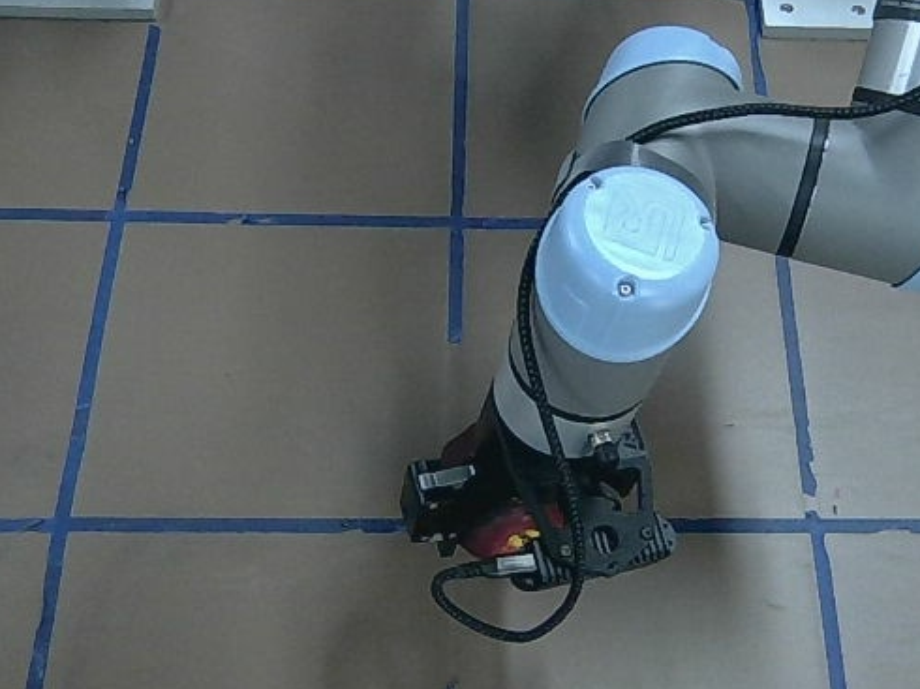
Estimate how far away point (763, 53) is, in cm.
107.3
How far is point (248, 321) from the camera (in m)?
0.922
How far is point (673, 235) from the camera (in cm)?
56.5
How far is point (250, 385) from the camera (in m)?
0.900
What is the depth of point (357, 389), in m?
0.899
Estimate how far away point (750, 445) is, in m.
0.895
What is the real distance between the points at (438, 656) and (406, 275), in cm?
28.2
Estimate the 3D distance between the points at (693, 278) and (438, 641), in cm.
36.0
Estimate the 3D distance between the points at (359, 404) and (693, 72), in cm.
36.5
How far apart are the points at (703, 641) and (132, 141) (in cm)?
56.2
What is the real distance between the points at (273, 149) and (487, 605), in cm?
39.5
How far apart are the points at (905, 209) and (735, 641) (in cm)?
33.0
